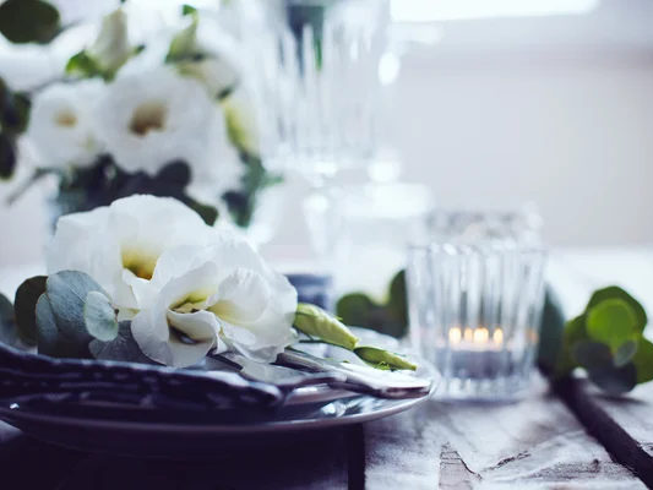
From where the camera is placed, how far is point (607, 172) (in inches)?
75.1

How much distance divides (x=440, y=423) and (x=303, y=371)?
103 mm

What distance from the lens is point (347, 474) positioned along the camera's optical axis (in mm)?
300

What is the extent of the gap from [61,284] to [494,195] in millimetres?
1736

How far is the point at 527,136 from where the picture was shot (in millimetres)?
1927

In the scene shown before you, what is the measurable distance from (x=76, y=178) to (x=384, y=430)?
0.34 metres

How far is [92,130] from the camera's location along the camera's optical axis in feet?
1.74

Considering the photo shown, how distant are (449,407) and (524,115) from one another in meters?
1.65

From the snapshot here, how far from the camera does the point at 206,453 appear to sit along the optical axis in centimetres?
29

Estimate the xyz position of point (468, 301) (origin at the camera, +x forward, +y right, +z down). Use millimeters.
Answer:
(427, 89, 36)

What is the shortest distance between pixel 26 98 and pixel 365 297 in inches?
12.8

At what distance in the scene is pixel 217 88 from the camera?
0.51 metres

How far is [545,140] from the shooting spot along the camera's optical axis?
6.28 ft

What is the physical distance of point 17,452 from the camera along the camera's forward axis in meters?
0.33

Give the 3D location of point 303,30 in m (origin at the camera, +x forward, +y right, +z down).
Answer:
(0.62, -0.02, -0.20)

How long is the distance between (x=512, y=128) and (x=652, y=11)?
450 millimetres

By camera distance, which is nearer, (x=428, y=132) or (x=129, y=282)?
(x=129, y=282)

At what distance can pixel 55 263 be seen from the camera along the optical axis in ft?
1.05

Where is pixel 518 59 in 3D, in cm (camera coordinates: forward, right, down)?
(190, 54, -52)

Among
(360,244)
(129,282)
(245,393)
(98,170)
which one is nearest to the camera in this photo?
(245,393)

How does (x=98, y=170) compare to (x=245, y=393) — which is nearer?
(x=245, y=393)

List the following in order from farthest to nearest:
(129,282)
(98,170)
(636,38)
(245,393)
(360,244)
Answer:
1. (636,38)
2. (360,244)
3. (98,170)
4. (129,282)
5. (245,393)
